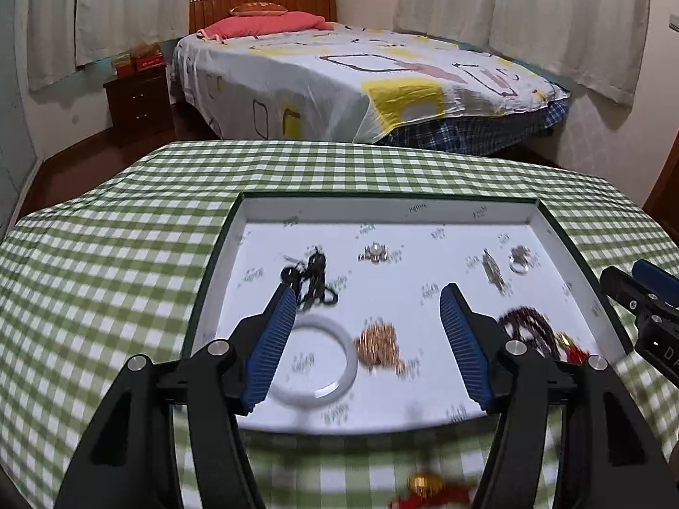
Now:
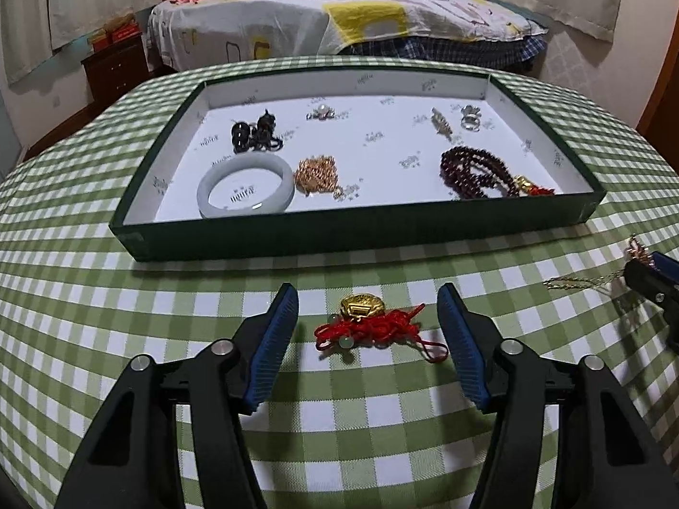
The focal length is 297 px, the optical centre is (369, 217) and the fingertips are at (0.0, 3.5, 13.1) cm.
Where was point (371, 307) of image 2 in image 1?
[433, 484]
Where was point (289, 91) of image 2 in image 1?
[336, 216]
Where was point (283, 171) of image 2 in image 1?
[345, 343]
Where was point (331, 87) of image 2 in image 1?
[381, 215]
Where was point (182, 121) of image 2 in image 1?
[223, 252]
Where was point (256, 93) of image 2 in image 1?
[299, 214]
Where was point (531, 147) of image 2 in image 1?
[572, 290]
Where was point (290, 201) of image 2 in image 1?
[354, 379]
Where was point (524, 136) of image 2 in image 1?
[566, 277]
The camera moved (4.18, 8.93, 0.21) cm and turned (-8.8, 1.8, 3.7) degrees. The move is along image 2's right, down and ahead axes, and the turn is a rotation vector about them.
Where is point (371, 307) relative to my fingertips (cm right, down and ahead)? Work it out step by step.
Same point in image 1: (433, 484)
Lens distortion: too large to triangulate
Depth ≈ 13.4 cm
Right of the camera = (x − centre x) × depth / focal length = (371 − 369) × 13.4 / 297 = 0.1 cm
Down from the camera = (y − centre y) × depth / focal length = (307 − 217) × 13.4 / 297 = 4.1 cm
Offset = (right, down, depth) − fingertips = (0.1, 4.1, 13.4) − (0.0, 3.5, 13.1) = (0.1, 0.6, 0.3) cm
Between the fingers? yes
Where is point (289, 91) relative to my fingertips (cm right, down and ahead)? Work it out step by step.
Same point in image 1: (336, 216)
Lens distortion: too large to triangulate
Depth ≈ 28.7 cm
Right of the camera ≈ -8.5 cm
Down from the camera ≈ -13.3 cm
Offset = (right, down, depth) − fingertips = (-8.5, -13.3, 28.7) − (0.0, 3.5, 13.1) = (-8.5, -16.8, 15.6) cm
Between the fingers? no
